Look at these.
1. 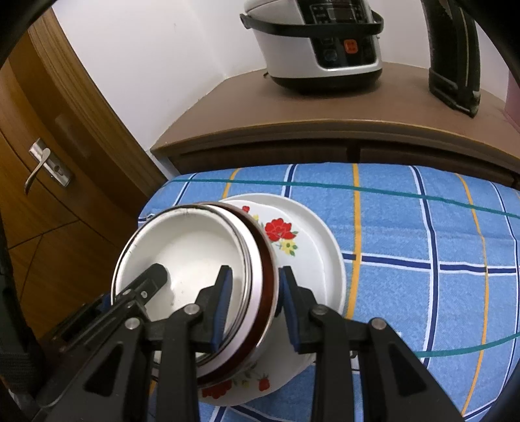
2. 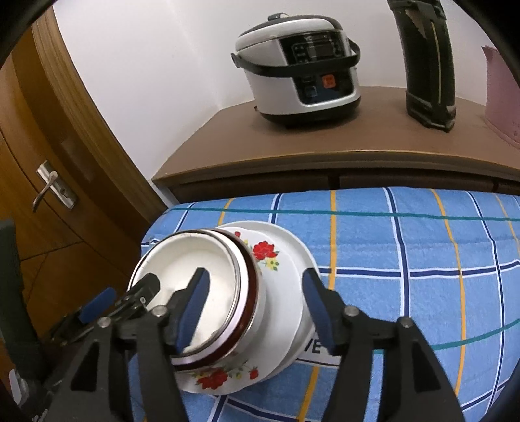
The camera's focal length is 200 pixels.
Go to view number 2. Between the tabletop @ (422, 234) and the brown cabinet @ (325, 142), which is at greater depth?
brown cabinet

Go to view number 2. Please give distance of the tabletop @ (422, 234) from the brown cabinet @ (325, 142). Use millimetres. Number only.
186

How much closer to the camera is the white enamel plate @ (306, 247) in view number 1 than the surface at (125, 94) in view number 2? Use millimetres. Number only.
156

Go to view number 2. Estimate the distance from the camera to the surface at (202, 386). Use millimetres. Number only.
119

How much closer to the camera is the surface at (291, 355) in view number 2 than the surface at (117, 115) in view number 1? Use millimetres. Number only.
124

